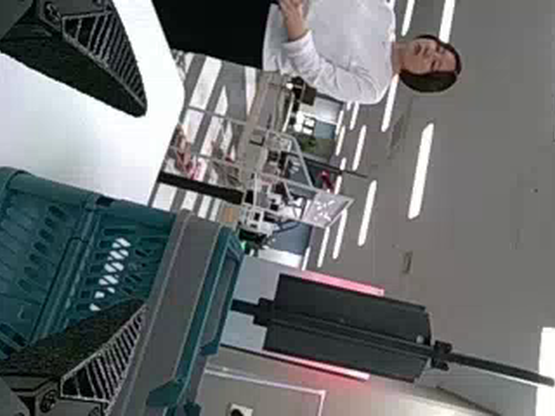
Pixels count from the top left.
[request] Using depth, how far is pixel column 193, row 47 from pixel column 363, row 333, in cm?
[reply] That's roughly 131.9 centimetres.
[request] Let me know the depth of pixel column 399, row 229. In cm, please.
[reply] Around 495.4 centimetres.
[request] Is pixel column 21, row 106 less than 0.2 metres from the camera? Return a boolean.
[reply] false
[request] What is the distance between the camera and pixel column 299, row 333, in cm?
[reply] Maybe 159.9 centimetres.
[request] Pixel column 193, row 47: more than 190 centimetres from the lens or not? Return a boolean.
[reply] false
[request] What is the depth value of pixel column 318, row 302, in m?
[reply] That's 1.637 metres.
